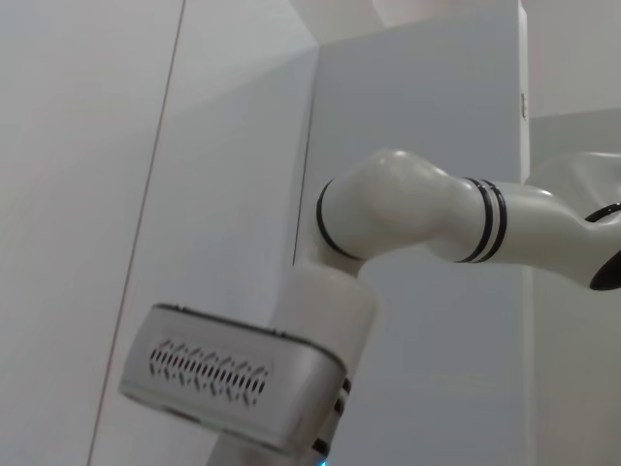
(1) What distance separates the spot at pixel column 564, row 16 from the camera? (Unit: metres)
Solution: 2.017 metres.
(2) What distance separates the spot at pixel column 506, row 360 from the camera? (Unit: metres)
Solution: 0.824 metres.
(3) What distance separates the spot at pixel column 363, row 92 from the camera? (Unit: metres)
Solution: 1.088 metres.
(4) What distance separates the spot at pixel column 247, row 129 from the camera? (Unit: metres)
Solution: 0.926 metres.
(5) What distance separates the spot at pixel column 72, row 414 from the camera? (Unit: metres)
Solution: 0.604 metres.
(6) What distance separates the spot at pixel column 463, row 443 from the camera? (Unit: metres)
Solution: 0.816 metres.
